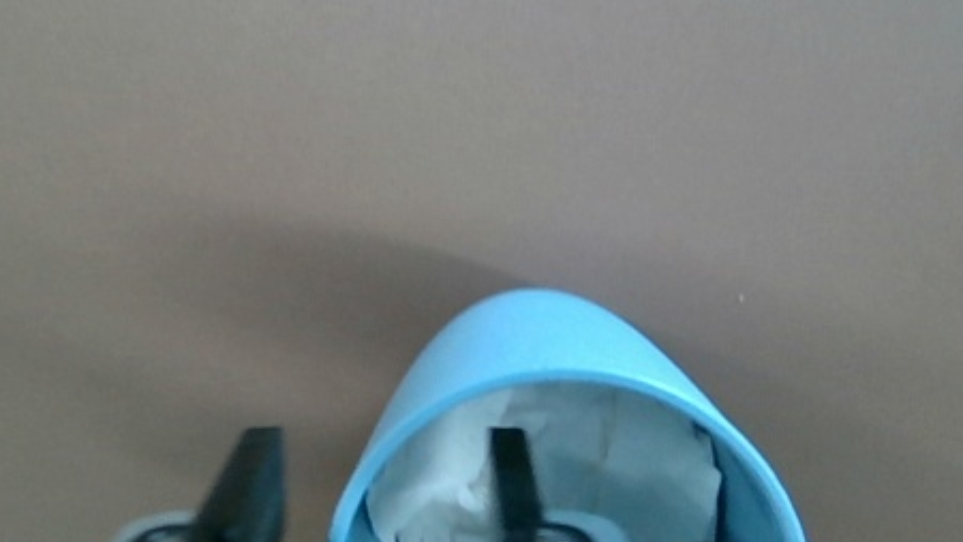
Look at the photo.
<question>What's the approach distance from the fingertips to the sky blue cup at (521, 335)? Answer in mm.</question>
<answer>13</answer>
<question>Which way is the sky blue cup at (521, 335), left or right of the gripper jaws?</question>
<answer>right</answer>
<question>In the picture from the camera on the wrist, what's the up/down difference between the sky blue cup at (521, 335) and the gripper's direction line? Answer in mm.</question>
<answer>25 up</answer>
